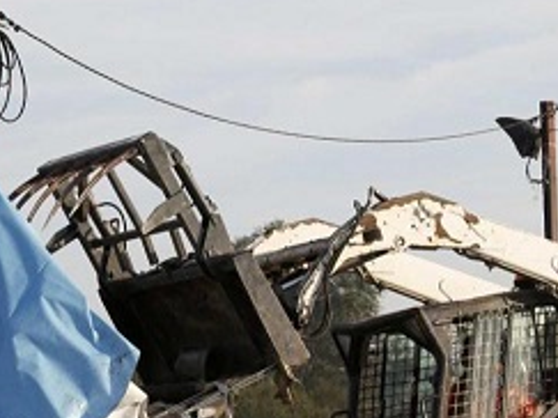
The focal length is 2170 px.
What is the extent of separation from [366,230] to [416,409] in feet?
4.02

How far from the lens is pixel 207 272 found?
1394 cm

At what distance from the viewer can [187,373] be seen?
1420 cm

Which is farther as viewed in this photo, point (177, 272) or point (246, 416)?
point (246, 416)

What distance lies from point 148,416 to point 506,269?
10.0 ft

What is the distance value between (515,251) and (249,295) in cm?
206

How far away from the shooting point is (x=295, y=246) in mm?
14585

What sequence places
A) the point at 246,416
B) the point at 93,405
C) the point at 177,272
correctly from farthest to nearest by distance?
the point at 246,416 → the point at 177,272 → the point at 93,405

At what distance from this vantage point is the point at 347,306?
3247 centimetres

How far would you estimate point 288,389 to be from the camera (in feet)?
45.5

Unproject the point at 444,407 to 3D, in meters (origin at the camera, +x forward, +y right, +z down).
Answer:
(13.81, 1.04, 1.26)

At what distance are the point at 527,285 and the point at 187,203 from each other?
8.08ft

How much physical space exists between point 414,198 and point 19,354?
11.5 ft

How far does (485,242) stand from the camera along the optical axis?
48.4 feet

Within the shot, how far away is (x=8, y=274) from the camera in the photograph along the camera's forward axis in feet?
40.8

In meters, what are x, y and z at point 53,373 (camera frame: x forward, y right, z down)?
(11.99, -1.25, 0.91)

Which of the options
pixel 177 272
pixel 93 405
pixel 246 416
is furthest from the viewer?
pixel 246 416

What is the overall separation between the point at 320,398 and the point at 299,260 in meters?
30.5

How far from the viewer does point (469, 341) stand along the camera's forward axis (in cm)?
1420

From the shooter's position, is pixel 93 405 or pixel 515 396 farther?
pixel 515 396

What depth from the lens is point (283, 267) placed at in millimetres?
14605

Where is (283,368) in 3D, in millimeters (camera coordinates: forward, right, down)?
(13711, 30, 1006)
